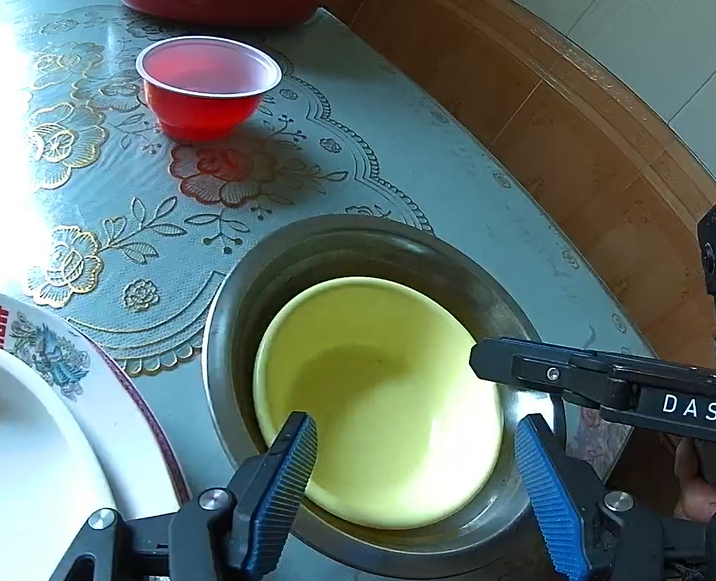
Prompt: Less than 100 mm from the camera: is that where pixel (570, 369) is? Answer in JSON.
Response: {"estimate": false}

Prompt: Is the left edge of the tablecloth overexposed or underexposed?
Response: Overexposed

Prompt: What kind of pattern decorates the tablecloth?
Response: Embossed flowers and leaves

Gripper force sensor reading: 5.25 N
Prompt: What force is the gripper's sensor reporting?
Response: 5.25 N

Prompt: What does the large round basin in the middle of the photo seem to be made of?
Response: It seems to be made of stainless steel.

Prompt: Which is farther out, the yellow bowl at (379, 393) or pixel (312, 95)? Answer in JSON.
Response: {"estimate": "pixel (312, 95)"}

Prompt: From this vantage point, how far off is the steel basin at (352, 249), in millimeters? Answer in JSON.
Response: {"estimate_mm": 205}

